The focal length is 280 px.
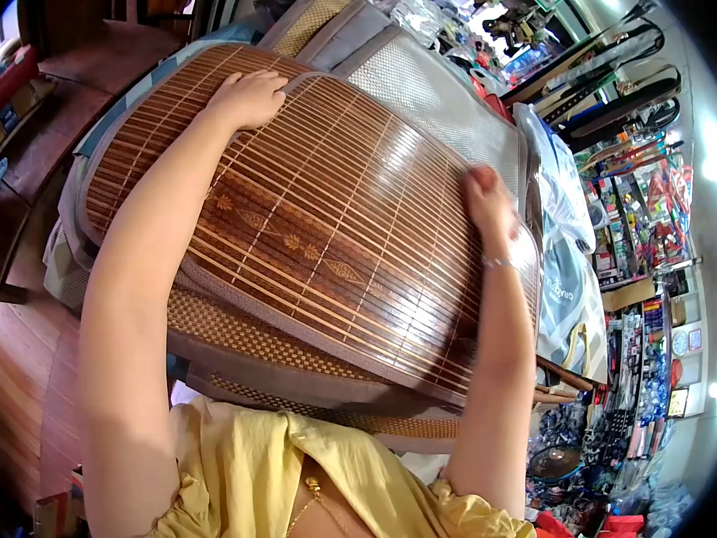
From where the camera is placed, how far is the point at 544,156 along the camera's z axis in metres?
0.620

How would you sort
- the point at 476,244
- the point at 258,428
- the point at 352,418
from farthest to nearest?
the point at 476,244 → the point at 352,418 → the point at 258,428

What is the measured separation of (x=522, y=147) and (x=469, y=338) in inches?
23.85

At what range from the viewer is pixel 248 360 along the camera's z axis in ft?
0.901

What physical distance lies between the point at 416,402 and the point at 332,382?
12.6 cm

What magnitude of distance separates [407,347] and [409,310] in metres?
0.044

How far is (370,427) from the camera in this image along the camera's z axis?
0.353 meters

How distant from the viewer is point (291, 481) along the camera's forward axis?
18.7 centimetres

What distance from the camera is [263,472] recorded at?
0.180 m

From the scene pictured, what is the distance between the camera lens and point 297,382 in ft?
0.983

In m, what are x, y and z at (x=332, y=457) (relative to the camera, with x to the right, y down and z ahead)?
(-0.022, 0.187, 0.226)

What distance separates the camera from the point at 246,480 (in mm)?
166

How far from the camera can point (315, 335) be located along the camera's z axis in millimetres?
269

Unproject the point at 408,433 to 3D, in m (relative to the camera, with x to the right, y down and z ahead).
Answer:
(0.084, 0.261, 0.378)

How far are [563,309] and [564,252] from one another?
169 millimetres

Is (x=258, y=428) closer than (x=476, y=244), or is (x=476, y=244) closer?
(x=258, y=428)

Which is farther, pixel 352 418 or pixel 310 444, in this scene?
pixel 352 418

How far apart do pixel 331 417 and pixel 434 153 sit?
0.452 meters

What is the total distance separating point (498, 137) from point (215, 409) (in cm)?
83.0

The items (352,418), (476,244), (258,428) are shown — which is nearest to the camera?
(258,428)

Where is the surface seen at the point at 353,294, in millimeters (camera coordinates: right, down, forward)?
(-6, 27, 292)

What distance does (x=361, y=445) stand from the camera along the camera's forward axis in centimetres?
25.2
